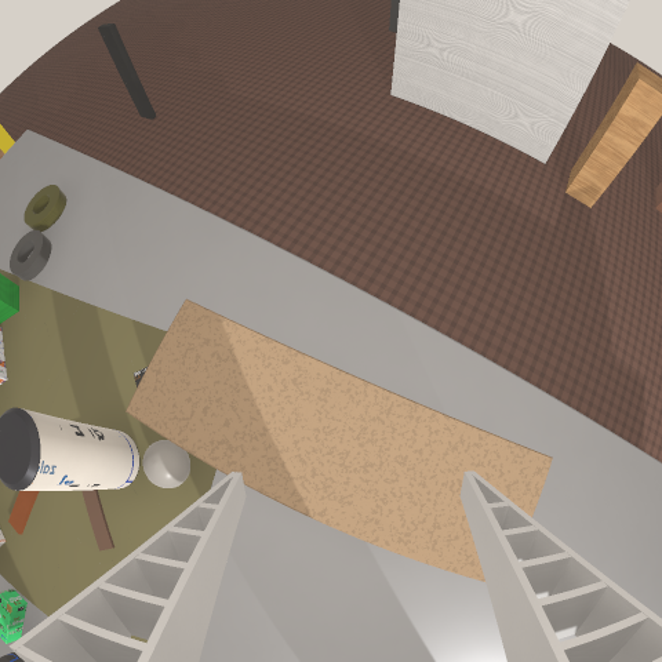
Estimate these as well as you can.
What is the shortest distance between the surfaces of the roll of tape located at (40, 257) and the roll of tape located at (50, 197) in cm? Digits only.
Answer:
1
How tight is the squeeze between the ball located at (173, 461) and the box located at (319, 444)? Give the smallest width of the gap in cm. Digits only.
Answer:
3
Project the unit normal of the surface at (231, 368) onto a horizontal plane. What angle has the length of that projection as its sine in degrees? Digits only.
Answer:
0
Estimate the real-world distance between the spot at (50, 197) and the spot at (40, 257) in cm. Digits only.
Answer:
9
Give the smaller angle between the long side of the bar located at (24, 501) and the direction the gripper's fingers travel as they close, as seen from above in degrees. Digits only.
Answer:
61
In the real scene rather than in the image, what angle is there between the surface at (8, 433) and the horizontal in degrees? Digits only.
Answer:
0
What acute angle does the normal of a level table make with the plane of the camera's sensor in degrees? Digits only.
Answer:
70
